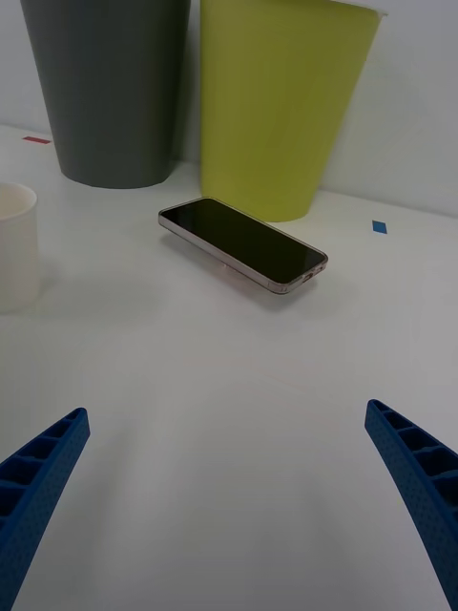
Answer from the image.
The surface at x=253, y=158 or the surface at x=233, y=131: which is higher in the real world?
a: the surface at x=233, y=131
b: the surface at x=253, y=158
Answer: a
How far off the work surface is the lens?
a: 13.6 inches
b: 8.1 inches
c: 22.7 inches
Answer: b
